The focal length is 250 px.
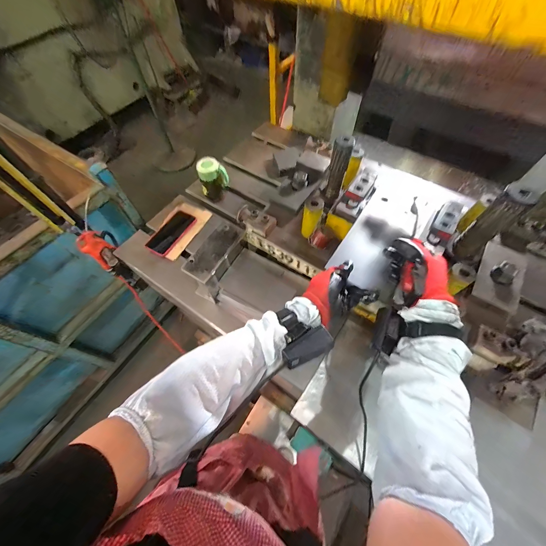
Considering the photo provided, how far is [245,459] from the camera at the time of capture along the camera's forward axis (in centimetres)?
51.1

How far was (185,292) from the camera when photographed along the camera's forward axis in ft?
2.824

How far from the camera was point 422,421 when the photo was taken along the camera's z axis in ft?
0.919

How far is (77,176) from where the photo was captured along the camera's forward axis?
1.045m

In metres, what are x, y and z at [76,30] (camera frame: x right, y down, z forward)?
(-1.264, -1.562, 1.631)

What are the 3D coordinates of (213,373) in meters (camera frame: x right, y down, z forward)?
(-0.074, 0.125, 0.315)

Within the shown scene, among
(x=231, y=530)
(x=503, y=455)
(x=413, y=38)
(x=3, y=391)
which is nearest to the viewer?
(x=231, y=530)

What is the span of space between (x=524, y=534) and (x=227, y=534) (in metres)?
0.606

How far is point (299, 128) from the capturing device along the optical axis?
1.010 metres

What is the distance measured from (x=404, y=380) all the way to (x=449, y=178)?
1.229m

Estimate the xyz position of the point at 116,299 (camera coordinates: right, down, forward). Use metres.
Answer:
(-0.737, 0.126, 1.197)

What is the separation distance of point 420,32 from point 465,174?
3.913ft

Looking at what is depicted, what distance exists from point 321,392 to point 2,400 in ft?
4.048

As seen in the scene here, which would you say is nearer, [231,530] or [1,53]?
[231,530]

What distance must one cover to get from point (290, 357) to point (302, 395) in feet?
0.940

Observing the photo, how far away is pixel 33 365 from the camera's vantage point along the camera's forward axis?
100.6 cm

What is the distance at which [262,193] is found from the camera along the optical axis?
2.757ft

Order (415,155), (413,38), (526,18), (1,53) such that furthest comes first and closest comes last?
1. (1,53)
2. (415,155)
3. (413,38)
4. (526,18)

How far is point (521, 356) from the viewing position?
0.437 metres

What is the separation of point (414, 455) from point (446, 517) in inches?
1.87

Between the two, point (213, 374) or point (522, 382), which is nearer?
point (213, 374)

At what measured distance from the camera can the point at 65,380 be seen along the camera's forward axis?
4.139 feet

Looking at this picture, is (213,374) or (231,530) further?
(213,374)
